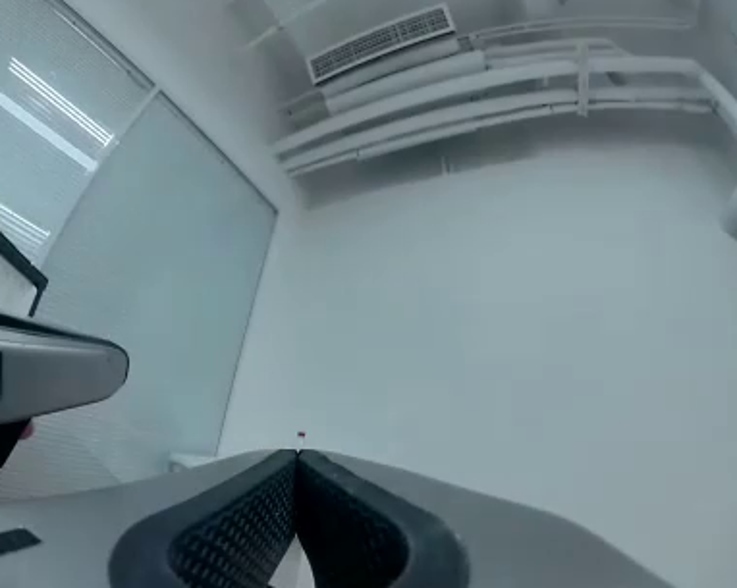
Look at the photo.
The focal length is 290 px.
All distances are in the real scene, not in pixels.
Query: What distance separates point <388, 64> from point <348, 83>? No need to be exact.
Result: 28 cm.
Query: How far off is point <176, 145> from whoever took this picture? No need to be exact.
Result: 118 cm.
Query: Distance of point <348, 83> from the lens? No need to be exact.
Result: 165 cm.
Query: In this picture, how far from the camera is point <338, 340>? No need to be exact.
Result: 159 cm.
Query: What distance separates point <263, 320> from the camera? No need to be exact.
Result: 163 cm.
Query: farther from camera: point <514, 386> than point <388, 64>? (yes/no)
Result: No.
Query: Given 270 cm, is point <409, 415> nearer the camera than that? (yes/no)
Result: Yes.
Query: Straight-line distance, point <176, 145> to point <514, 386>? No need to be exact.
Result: 193 cm.
